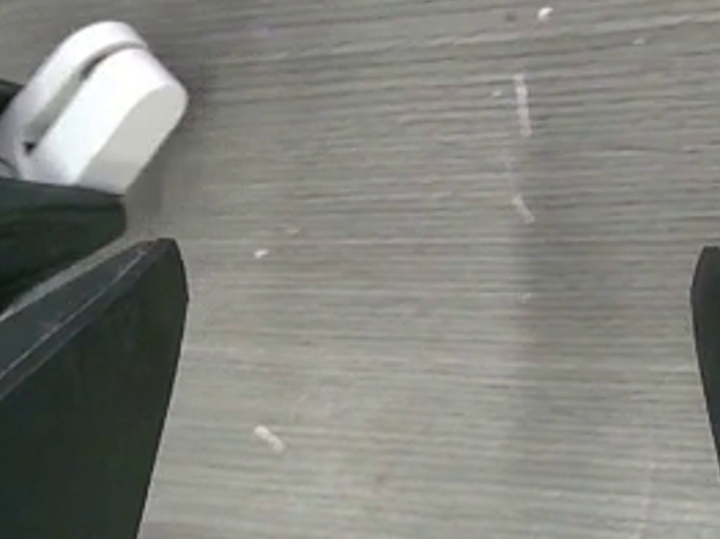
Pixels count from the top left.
Prompt: what is distance of the stapler @ <99, 102> to the camera
Report lengths in centimeters. No need to be exact. Return JSON.
Response: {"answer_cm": 28}

Prompt: Which of the two, the spot at <15, 381> or the spot at <171, 124>, is further from the camera? Return JSON.
Response: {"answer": "spot at <171, 124>"}

Prompt: Find out if the spot at <507, 264> is farther than 41 cm from the camera
Return JSON.
Response: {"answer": false}

